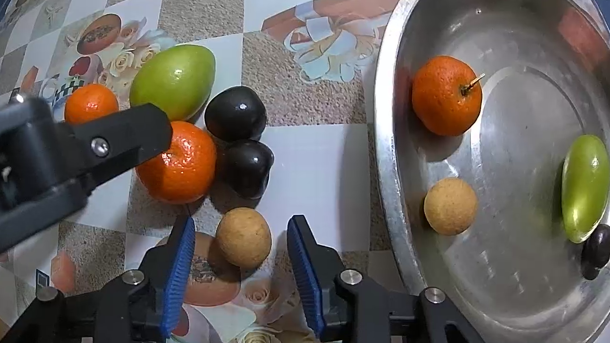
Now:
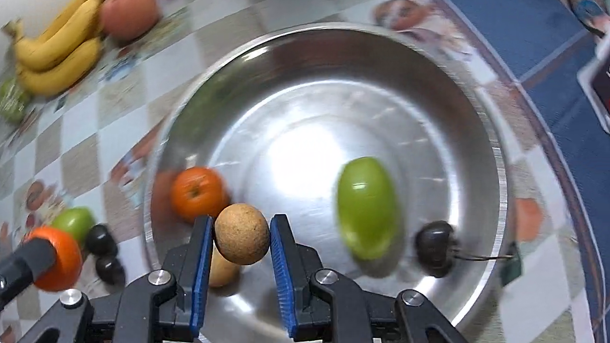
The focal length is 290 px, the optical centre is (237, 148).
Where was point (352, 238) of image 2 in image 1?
[576, 214]
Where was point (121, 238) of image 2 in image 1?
[274, 120]
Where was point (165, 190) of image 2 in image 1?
[405, 70]
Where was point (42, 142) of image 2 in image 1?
out of view
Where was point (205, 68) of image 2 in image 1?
out of view
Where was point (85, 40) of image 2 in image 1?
out of view
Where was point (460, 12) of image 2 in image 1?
out of view
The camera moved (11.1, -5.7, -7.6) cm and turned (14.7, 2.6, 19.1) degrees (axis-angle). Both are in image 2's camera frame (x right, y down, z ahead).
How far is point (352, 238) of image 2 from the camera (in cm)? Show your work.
Match in image 1: (576, 214)
Lens distortion: too large to triangulate
Depth by eye ≈ 14.0 cm
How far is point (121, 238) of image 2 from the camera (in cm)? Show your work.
Match in image 1: (274, 120)
Lens distortion: too large to triangulate
Depth by eye ≈ 22.7 cm
